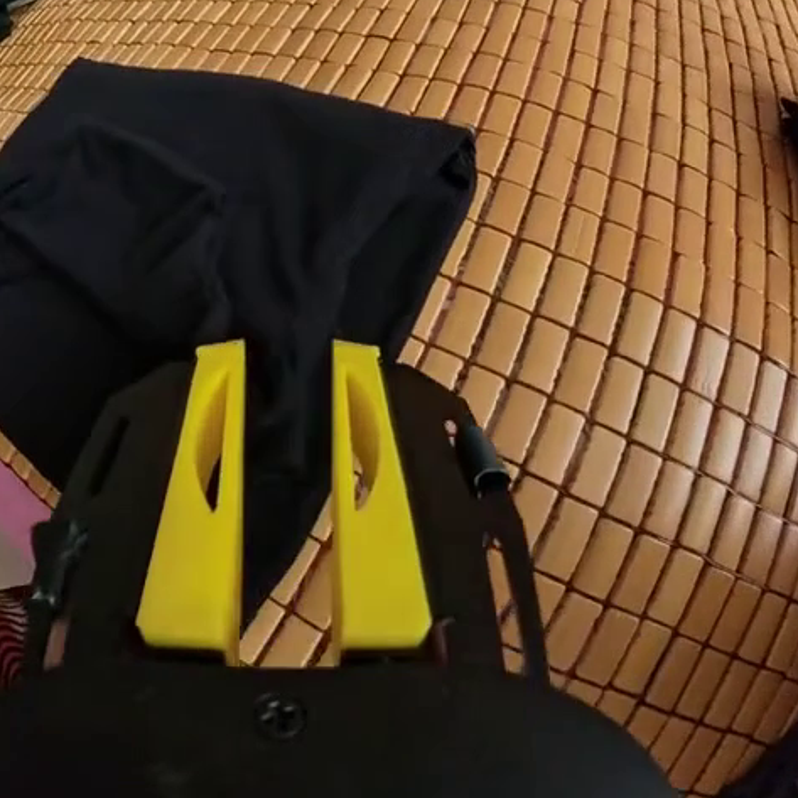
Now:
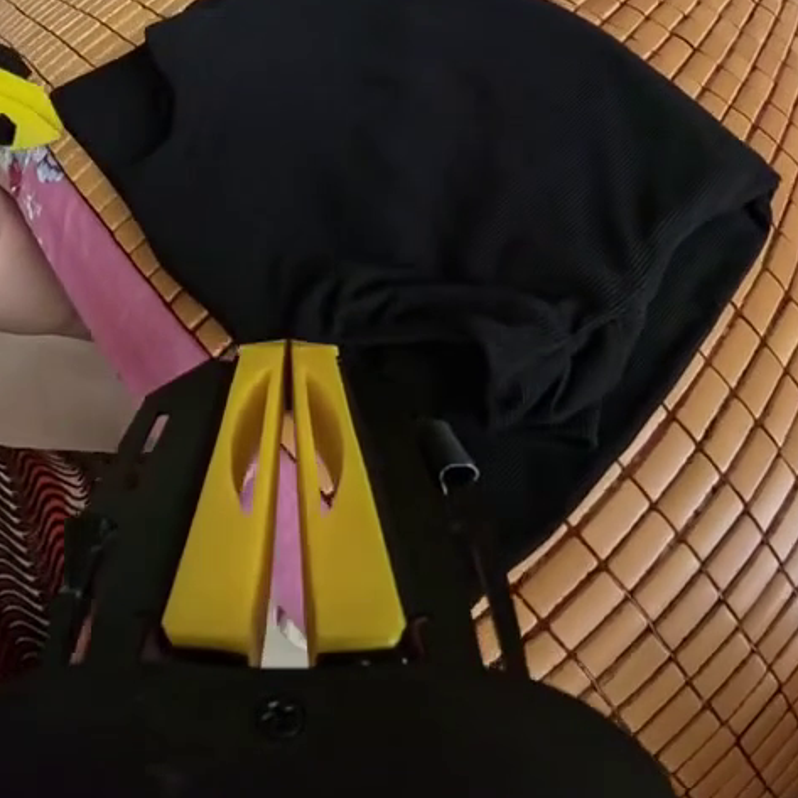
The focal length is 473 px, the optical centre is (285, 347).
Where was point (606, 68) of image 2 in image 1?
[272, 118]
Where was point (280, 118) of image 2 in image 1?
[33, 275]
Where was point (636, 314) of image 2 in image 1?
[319, 340]
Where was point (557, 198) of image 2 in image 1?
[236, 262]
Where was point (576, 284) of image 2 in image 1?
[259, 334]
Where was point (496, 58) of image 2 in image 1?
[182, 152]
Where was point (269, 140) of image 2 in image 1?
[27, 297]
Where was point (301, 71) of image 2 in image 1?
[43, 227]
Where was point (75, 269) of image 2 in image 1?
out of view
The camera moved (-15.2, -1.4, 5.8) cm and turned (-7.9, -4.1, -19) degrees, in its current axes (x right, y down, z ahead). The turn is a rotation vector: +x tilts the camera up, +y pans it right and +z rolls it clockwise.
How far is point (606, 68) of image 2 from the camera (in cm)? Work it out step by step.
Same point in image 1: (272, 118)
Lens distortion: too large to triangulate
Depth ≈ 25.6 cm
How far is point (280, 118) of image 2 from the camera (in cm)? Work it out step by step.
Same point in image 1: (33, 275)
Lens distortion: too large to triangulate
Depth ≈ 32.4 cm
